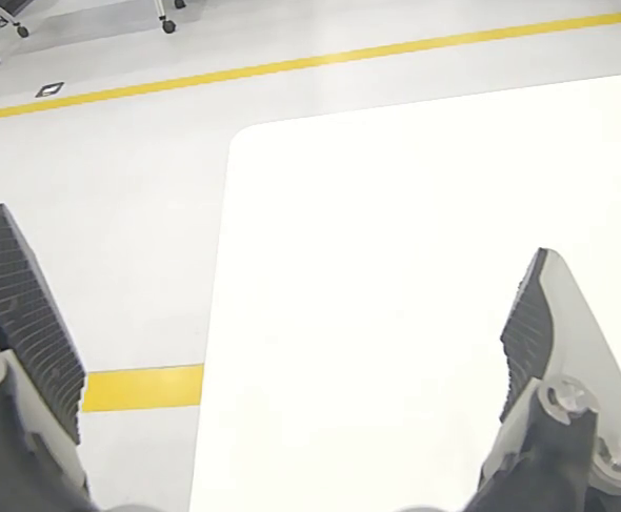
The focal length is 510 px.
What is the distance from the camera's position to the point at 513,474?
79mm

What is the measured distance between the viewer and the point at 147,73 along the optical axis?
7.044ft

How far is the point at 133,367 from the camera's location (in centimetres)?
114.4

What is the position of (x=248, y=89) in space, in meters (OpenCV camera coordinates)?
(-0.237, -0.642, 1.903)

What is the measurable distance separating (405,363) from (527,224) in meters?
0.147

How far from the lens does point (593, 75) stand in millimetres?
1692

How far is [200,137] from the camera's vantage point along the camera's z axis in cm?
171.1

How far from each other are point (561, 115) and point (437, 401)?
304mm

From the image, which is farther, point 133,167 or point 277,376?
point 133,167

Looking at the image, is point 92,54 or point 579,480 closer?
point 579,480

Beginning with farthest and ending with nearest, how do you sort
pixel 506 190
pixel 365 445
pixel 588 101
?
1. pixel 588 101
2. pixel 506 190
3. pixel 365 445

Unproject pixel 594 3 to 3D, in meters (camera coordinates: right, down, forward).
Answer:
(1.177, -1.043, 2.040)

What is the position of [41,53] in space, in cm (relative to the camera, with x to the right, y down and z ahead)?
(-140.3, -105.7, 246.7)

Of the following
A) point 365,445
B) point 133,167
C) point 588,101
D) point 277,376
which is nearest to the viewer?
point 365,445

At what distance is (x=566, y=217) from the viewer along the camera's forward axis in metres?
0.375

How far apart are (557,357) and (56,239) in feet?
5.230

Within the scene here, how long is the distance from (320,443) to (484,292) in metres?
0.146

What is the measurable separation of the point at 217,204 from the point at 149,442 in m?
0.709

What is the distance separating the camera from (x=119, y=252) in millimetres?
1390

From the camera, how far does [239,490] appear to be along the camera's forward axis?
10.91 inches

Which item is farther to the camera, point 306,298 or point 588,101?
point 588,101

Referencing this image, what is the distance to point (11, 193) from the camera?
1649 mm

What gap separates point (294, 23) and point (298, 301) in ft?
7.341
